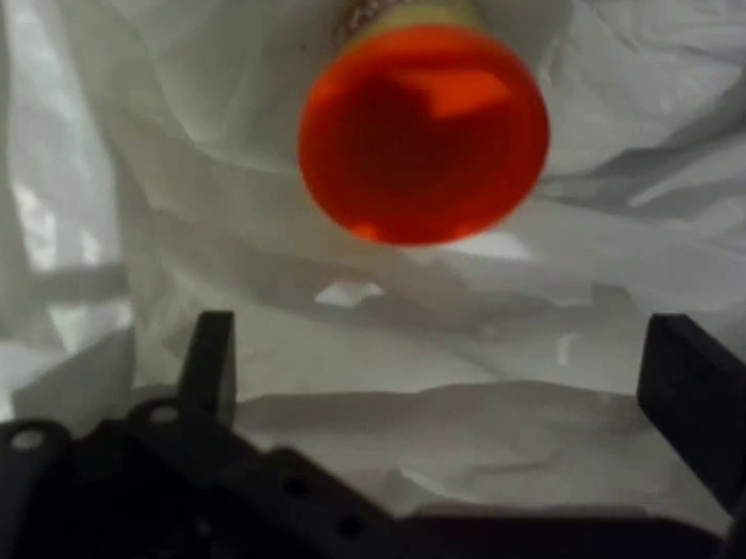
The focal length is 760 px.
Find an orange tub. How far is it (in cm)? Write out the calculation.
Location: (424, 147)
Endpoints: (314, 202), (503, 44)
Apparent size = sqrt((503 - 314)**2 + (202 - 44)**2) = 246 px
Physical size ~ 5.1 cm
Depth = focal length * physical size / apparent size = 760 * 5.1 / 246 = 15.8 cm
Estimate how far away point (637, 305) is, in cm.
22.7
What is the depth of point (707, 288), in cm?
22.1
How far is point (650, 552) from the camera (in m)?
0.090
